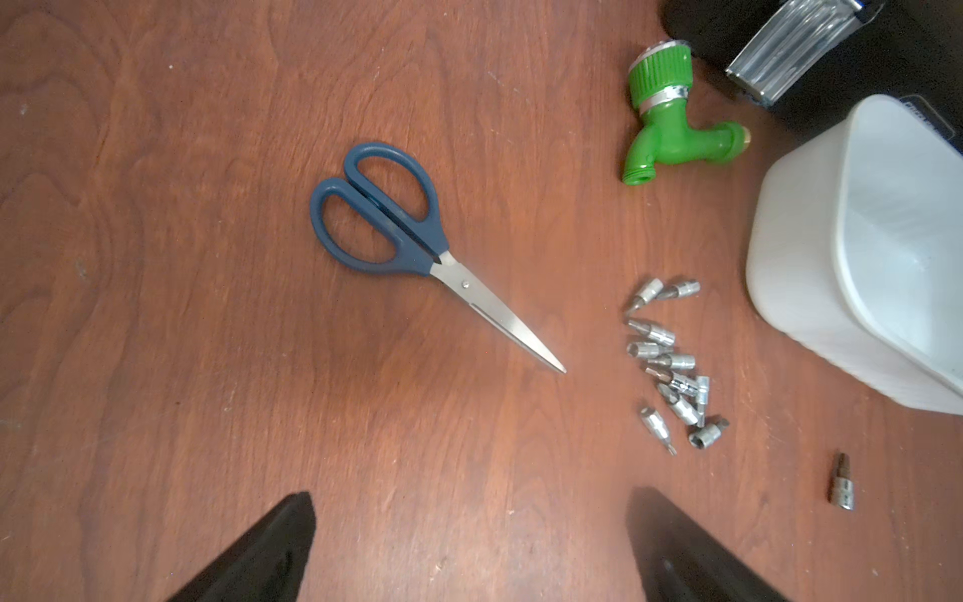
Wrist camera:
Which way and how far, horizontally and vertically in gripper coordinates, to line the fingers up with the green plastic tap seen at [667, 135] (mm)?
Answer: 129 millimeters right / 83 millimeters up
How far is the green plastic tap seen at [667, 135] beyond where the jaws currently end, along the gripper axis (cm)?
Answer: Roughly 18.8 centimeters
